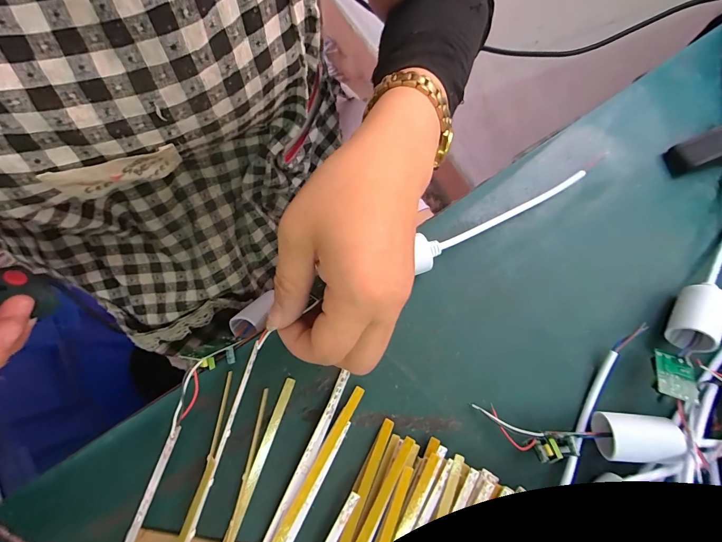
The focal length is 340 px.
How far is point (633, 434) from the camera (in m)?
0.212
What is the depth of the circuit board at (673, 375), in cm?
22.8
